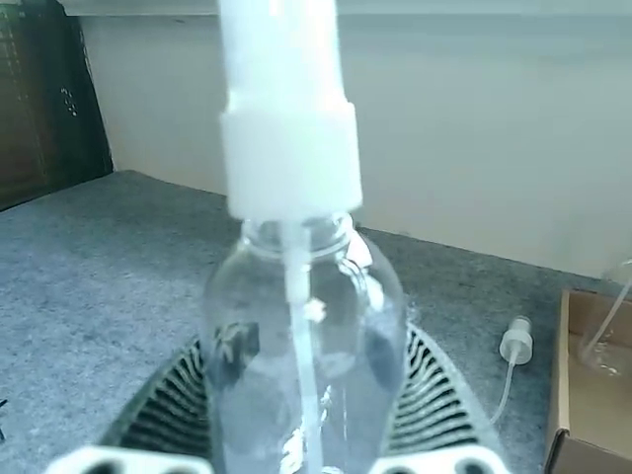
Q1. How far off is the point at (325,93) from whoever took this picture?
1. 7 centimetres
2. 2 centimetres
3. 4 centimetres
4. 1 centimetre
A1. 1

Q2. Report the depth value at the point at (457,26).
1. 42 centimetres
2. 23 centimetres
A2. 1

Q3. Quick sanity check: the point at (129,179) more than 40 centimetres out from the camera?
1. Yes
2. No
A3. 1

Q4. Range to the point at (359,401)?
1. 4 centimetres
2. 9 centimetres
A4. 2

